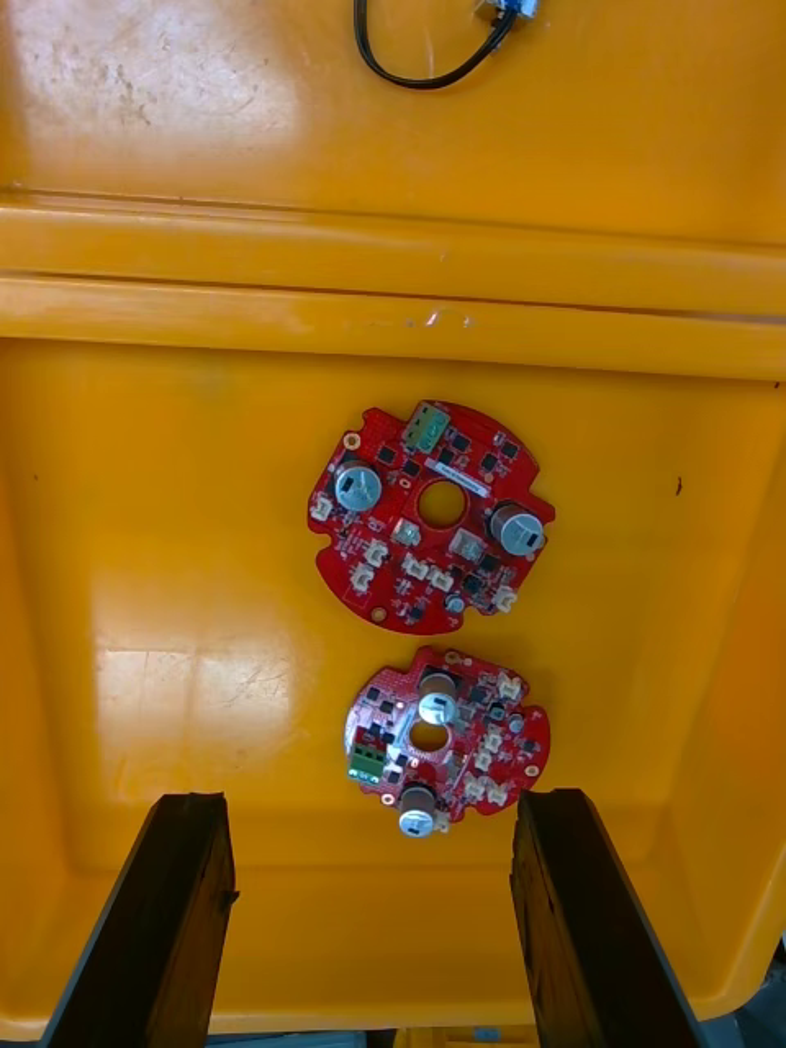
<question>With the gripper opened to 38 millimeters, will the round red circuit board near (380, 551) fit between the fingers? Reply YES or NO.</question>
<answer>NO</answer>
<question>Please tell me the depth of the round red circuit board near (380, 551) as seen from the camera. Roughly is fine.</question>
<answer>245 millimeters</answer>
